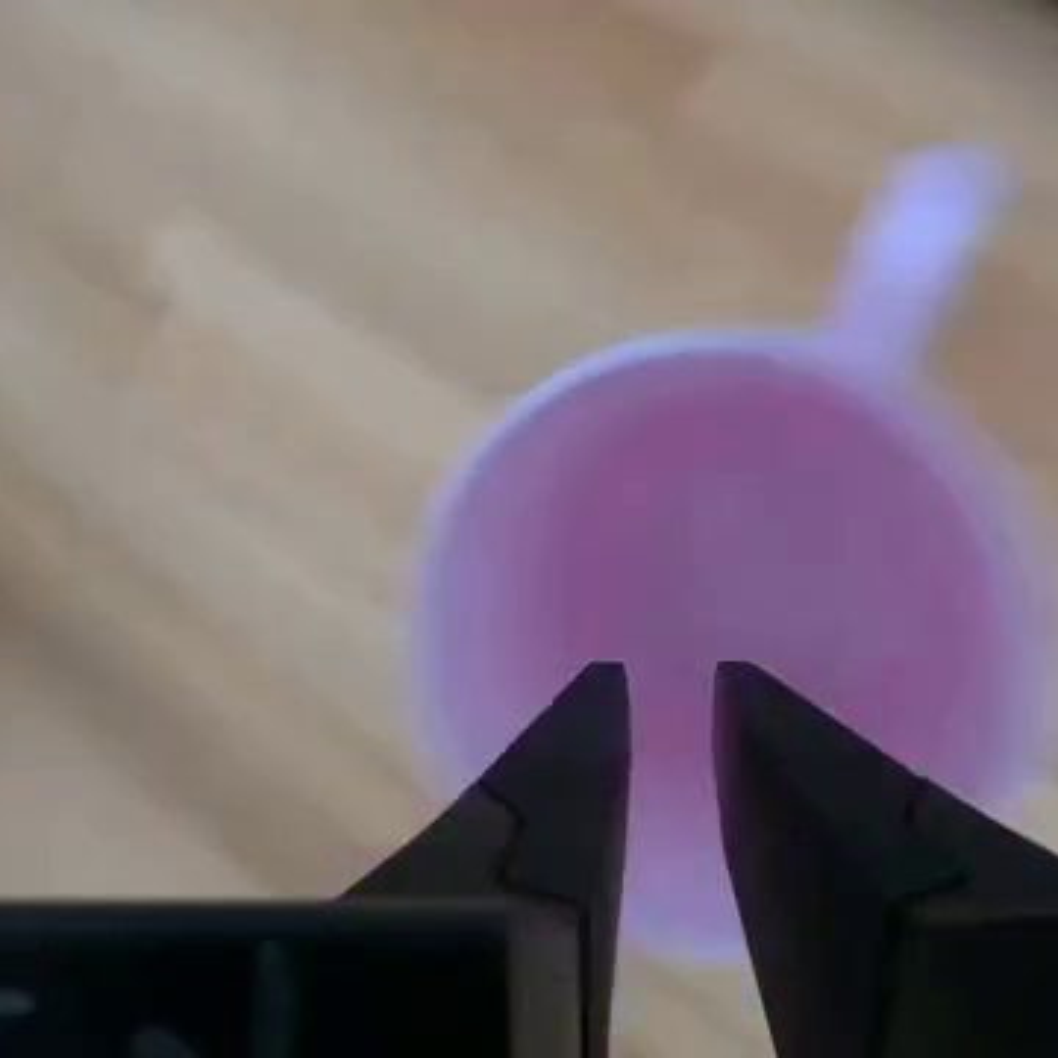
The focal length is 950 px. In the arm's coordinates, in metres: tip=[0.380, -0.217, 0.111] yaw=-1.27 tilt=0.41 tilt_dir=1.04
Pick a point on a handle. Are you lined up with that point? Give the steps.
Handle: at (941, 195)
Going straight down, the gripper lands at: (780, 588)
Error right in the image ≈ 0.034 m
Error up in the image ≈ 0.087 m
Image right, in the arm's axes = (cos(yaw), sin(yaw)) = (cos(-1.27), sin(-1.27)) = (0.296, -0.955)
Image up, in the arm's axes = (-sin(yaw), cos(yaw)) = (0.955, 0.296)
Move = error right · image right + error up · image up = 0.034 · (0.296, -0.955) + 0.087 · (0.955, 0.296) = (0.093, -0.007) m
Goal = tip + move = (0.380, -0.217) + (0.093, -0.007) = (0.473, -0.224) m
Distance to move = √(0.093² + (-0.007)²) = 0.093 m
Lined up (within 0.02 m)? 0.093 ≥ 0.02, so no
